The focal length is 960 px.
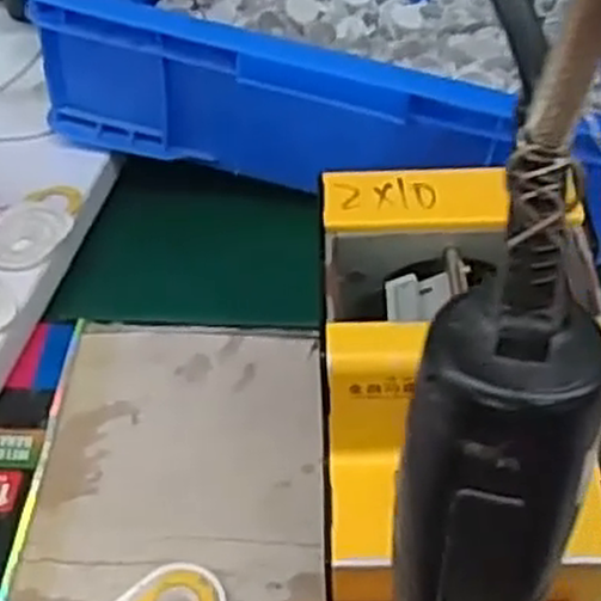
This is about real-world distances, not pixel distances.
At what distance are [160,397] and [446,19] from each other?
395 millimetres

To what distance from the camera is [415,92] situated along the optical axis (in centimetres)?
58.1

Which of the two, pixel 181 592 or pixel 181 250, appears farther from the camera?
pixel 181 250

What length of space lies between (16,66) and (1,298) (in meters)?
0.27

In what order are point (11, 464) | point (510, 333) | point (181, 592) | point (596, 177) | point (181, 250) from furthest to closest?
point (181, 250) > point (596, 177) > point (11, 464) > point (181, 592) > point (510, 333)

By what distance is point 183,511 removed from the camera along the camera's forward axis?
20.22 inches

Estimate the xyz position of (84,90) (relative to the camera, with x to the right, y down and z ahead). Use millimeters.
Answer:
(-149, -145, 660)

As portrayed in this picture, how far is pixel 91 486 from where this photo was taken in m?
0.53

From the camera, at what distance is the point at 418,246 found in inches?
18.14

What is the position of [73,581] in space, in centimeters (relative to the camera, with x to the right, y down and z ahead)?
(-11.7, 14.5, 48.9)

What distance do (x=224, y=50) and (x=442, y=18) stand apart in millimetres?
241

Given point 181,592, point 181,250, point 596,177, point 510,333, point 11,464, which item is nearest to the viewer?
point 510,333

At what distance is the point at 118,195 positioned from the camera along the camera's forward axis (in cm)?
70.0

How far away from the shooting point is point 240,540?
49.8cm

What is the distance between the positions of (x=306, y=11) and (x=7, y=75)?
0.24 meters

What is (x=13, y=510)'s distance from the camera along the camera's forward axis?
0.52 metres

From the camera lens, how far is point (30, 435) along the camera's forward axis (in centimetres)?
55.1

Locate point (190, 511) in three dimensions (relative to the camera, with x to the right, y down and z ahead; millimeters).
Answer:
(-59, 114, 513)

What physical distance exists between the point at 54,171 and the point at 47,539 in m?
0.28

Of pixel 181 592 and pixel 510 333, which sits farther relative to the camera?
pixel 181 592

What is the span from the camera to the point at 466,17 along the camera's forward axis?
29.96 inches

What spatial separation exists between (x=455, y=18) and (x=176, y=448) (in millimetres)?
423

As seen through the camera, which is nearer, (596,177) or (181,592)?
(181,592)
